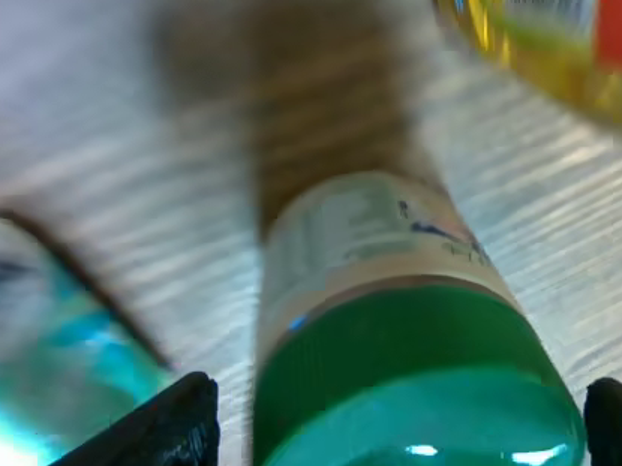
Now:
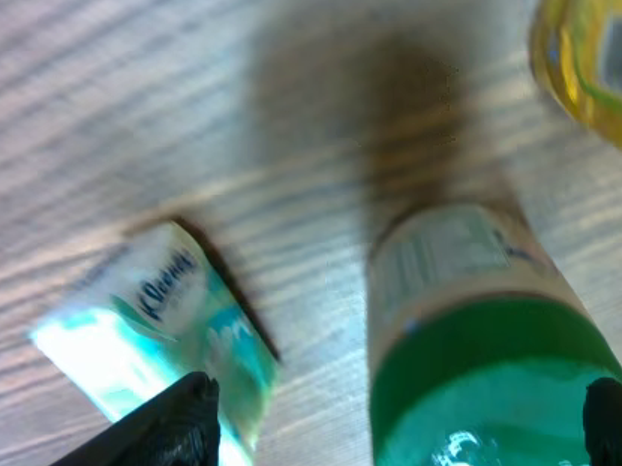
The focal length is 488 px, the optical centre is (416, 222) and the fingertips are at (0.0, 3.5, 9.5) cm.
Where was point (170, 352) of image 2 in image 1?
out of view
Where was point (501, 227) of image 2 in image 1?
[410, 196]
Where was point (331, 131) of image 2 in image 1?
[197, 91]
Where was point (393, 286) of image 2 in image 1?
[277, 276]
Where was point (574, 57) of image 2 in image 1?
out of view
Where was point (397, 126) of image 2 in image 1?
[280, 82]
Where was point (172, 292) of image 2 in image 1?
out of view
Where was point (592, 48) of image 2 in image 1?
out of view
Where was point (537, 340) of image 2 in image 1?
[447, 339]
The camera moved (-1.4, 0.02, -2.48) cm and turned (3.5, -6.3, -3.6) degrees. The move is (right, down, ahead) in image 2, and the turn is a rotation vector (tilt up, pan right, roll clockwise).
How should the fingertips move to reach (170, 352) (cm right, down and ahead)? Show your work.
In image 1: out of view, so can't triangulate
Depth by eye ≈ 13.3 cm
Right of the camera = (x - centre x) × depth / focal length = (170 - 416) × 13.3 / 488 = -6.7 cm
Down from the camera = (y - centre y) × depth / focal length = (352 - 222) × 13.3 / 488 = 3.5 cm
From the fingertips = (right, down, depth) - fingertips = (-6.7, 3.5, 13.3) - (0.0, 3.5, 9.5) = (-6.7, 0.0, 3.8) cm
Is that point where the fingertips would close? no
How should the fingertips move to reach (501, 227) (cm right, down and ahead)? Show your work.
In image 1: (410, 196)
Lens distortion: small
With the camera's turn undone = (410, 196) rotated by (-3.5, 6.3, 3.6) degrees = (464, 227)
Parallax in x = 464 - 501 = -37 px
Pixels from centre = 464 - 416 = 48 px
Depth = (focal length × move right - pixels from centre × move ahead) / parallax = (488 × (-1.4) - 48 × (-2.48)) / (-37) = (-683.2 - (-119.04)) / (-37) = -564.16 / (-37) = 15.2 cm
Right of the camera = (x - centre x) × depth / focal length = (501 - 416) × 15.2 / 488 = 2.6 cm
Down from the camera = (y - centre y) × depth / focal length = (227 - 222) × 15.2 / 488 = 0.2 cm
From the fingertips = (right, down, depth) - fingertips = (2.6, 0.2, 15.2) - (0.0, 3.5, 9.5) = (2.6, -3.3, 5.7) cm
Is that point where the fingertips would close? no
